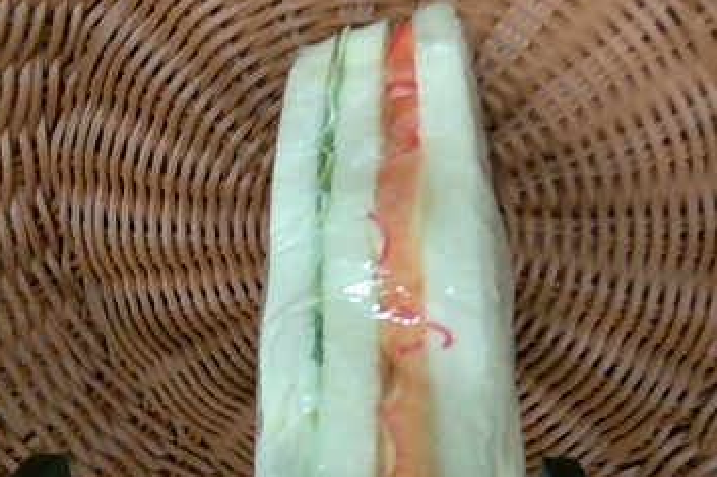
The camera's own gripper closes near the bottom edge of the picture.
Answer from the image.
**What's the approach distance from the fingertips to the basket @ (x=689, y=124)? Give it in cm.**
About 6.3 cm

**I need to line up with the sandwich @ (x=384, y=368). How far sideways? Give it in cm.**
1.5 cm to the right

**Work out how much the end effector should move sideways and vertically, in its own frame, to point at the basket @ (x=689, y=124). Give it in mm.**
100 mm to the right, 68 mm up

